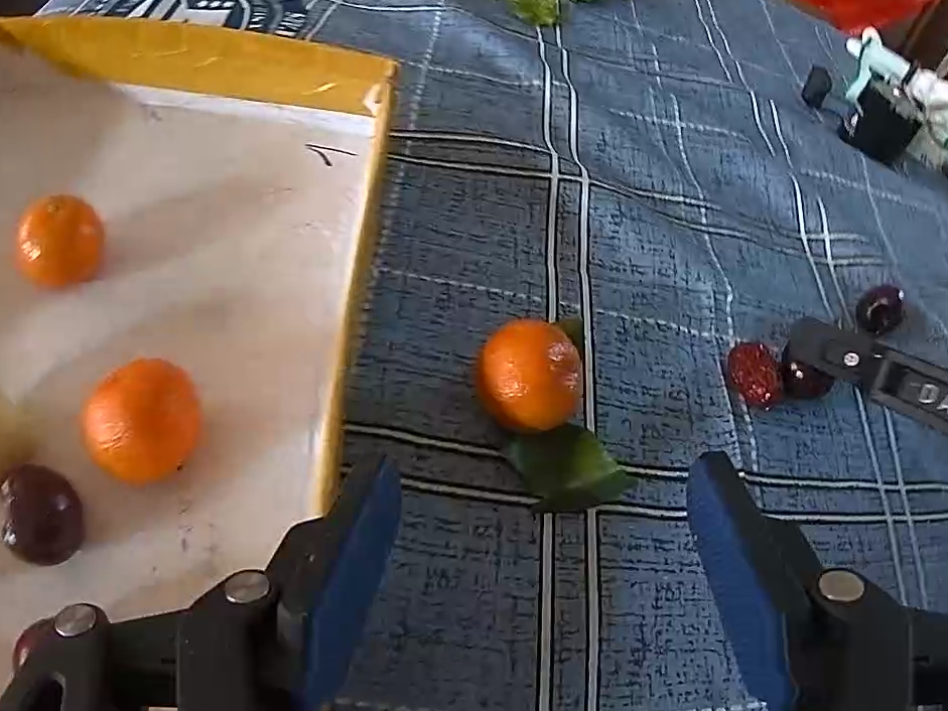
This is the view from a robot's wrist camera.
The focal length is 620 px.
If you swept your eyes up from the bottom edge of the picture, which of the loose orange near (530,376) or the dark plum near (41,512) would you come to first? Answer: the dark plum
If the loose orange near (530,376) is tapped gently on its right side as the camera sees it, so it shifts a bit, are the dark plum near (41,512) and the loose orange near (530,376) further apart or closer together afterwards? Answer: closer together
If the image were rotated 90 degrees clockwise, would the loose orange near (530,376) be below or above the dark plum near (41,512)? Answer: below
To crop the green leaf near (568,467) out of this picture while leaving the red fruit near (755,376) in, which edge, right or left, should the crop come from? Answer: left
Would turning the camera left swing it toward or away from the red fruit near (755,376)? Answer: away from
